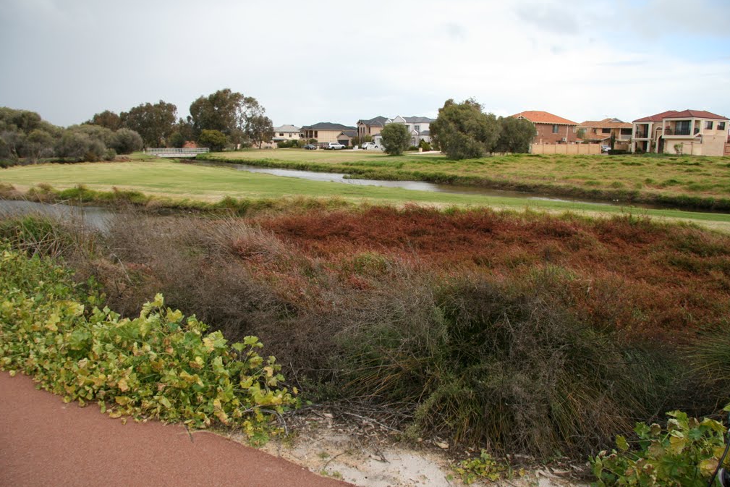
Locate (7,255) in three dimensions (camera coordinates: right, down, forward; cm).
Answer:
(-540, 19, 882)

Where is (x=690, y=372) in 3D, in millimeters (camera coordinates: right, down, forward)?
(2827, 1118, 5071)

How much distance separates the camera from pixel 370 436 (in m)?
4.79

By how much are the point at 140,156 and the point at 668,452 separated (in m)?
80.4

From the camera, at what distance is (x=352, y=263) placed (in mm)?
8828

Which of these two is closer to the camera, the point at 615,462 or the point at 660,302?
the point at 615,462

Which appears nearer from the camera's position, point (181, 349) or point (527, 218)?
point (181, 349)

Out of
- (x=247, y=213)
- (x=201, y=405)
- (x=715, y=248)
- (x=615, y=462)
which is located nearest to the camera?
(x=615, y=462)

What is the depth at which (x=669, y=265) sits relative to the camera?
10.2m

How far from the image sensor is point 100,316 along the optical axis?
6189 millimetres

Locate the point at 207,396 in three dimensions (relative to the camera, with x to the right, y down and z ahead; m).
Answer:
(-1.36, 1.32, 5.03)

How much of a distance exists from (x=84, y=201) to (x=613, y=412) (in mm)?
28754

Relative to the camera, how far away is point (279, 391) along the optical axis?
16.9 ft

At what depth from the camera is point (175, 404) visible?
5.02 m

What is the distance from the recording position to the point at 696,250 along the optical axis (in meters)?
11.4

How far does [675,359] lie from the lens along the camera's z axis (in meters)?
5.43

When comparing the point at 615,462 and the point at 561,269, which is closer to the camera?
the point at 615,462

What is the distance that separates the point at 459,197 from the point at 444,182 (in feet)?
64.3

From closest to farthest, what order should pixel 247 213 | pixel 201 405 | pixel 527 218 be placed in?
pixel 201 405
pixel 527 218
pixel 247 213

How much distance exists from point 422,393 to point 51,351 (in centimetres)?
365

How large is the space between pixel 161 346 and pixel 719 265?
9238 mm

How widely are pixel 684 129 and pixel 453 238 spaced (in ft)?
254

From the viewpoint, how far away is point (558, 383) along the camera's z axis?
4.90 m
